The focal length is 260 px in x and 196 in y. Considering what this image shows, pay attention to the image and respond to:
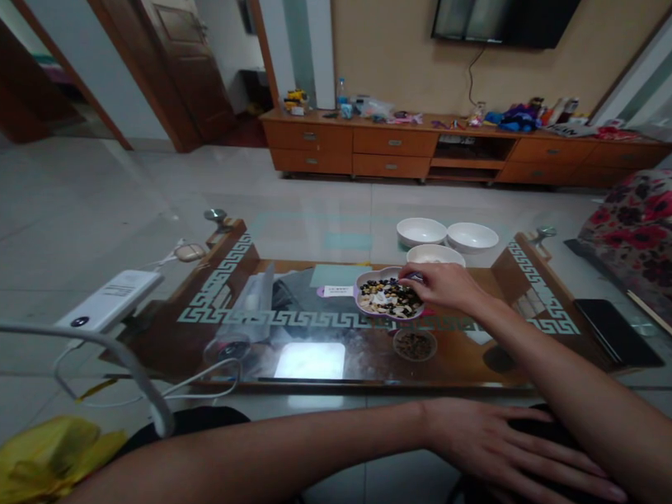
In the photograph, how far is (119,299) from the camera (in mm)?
491

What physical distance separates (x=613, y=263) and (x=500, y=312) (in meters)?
1.173

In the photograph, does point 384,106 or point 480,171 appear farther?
point 480,171

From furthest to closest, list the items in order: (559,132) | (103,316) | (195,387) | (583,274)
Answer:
(559,132)
(583,274)
(195,387)
(103,316)

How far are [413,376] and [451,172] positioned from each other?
5.978 feet

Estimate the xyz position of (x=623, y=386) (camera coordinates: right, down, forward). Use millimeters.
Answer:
(285, 179, 211)

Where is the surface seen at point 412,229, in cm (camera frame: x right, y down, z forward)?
(18.5, -7.2, 59.4)

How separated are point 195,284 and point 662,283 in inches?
59.57

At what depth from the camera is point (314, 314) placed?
0.474 metres

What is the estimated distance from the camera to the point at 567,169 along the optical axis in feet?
4.826

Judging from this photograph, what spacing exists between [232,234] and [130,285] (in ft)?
1.049

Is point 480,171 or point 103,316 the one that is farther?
point 480,171

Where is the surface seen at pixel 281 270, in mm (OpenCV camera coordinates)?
(-197, 92, 1019)

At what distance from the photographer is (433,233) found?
58.2 cm

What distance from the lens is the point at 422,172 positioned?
5.698ft

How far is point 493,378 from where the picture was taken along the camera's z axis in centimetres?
64.7

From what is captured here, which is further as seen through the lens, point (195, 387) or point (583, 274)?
point (583, 274)

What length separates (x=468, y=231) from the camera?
60.2 cm

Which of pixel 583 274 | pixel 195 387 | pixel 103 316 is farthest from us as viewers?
pixel 583 274

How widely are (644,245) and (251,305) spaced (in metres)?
1.459

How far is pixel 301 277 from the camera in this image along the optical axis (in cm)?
76.6

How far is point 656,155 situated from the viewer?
1411 millimetres

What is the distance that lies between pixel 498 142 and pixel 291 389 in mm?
2293
